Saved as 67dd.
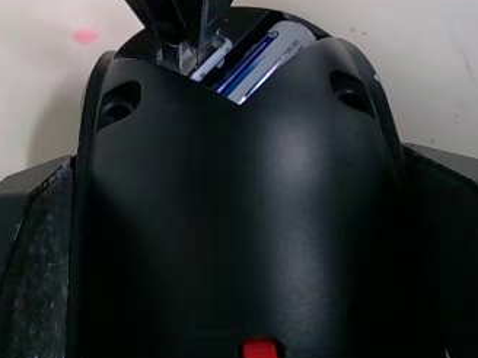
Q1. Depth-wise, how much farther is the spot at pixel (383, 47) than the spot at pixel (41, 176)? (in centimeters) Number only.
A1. 6.2

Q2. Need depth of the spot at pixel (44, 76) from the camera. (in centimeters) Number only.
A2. 13.3

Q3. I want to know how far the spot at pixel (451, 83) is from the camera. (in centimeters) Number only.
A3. 13.7

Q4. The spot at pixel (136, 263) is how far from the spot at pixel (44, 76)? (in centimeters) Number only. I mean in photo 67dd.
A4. 7.1

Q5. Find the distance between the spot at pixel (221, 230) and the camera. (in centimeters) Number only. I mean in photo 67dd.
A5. 9.2

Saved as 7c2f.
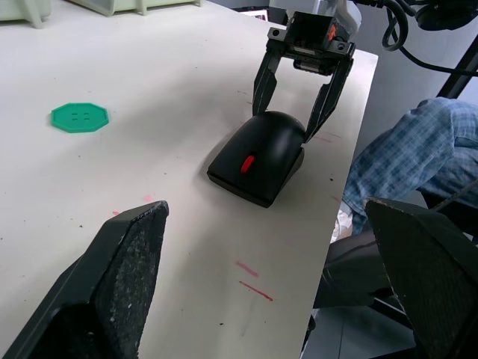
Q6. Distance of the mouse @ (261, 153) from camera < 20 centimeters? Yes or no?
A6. No.

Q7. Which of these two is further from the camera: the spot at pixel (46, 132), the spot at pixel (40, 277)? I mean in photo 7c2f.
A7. spot at pixel (46, 132)

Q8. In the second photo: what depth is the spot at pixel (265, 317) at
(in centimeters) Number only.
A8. 16.0

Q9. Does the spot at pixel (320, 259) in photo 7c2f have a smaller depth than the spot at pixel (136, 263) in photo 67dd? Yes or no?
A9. No.

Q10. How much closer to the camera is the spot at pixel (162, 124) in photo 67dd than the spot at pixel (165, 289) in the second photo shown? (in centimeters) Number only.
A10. 6.0

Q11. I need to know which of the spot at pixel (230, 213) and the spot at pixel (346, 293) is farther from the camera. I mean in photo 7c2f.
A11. spot at pixel (346, 293)

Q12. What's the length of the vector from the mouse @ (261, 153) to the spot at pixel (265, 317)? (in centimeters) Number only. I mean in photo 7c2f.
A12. 12.6

